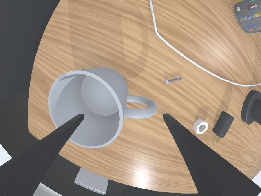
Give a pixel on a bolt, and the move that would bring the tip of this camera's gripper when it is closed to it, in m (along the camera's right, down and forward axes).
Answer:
[172,80], offset (0.073, -0.046, 0.044)

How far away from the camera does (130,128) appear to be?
192 mm

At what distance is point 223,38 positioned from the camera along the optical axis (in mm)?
135

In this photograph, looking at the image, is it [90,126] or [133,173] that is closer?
[90,126]

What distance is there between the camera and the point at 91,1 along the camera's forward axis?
0.129 meters

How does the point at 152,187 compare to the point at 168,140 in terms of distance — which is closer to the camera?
the point at 168,140

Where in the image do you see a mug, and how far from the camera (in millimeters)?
(95, 105), 177 millimeters

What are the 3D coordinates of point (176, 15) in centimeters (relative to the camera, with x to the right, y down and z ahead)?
(7.4, -13.2, 13.3)

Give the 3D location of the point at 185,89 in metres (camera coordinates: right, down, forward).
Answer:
(0.090, -0.014, 0.168)

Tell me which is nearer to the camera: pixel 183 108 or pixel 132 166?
pixel 183 108

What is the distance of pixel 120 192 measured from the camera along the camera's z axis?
165.7cm

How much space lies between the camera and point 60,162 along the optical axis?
1479 millimetres

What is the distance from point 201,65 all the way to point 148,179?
29.3 cm

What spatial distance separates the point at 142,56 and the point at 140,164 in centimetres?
22.1

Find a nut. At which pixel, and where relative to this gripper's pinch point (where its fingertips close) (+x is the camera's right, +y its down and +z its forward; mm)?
(202,128), offset (149, 40, 67)

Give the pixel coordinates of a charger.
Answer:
(222, 126)

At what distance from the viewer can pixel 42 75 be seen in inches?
6.66

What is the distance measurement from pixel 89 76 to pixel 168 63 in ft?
0.405

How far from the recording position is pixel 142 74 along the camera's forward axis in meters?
0.164

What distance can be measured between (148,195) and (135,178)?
5.973 feet

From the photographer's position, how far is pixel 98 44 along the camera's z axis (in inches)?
6.03
